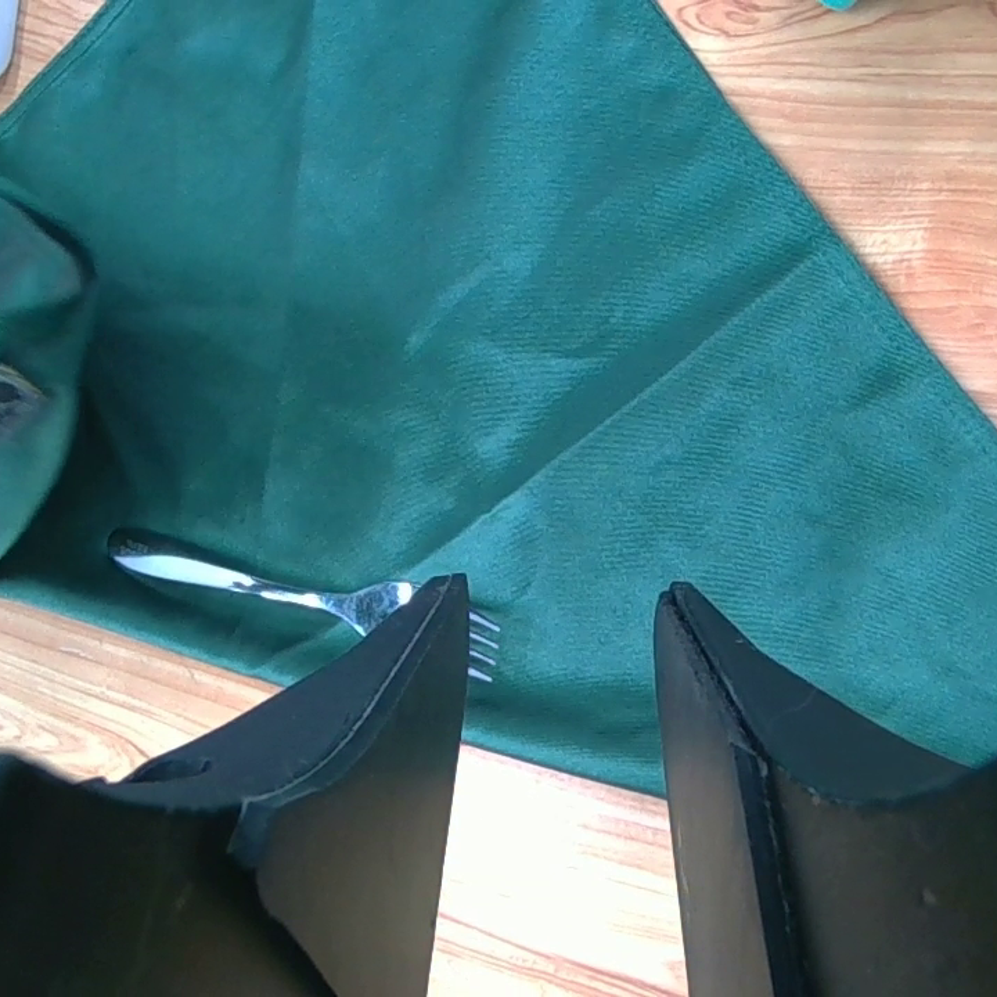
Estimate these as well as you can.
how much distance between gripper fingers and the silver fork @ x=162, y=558 227 millimeters.
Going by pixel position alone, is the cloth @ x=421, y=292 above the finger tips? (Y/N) Y.
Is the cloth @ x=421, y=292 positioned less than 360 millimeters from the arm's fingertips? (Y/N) Y.
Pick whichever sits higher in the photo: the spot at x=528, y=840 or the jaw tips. The jaw tips.
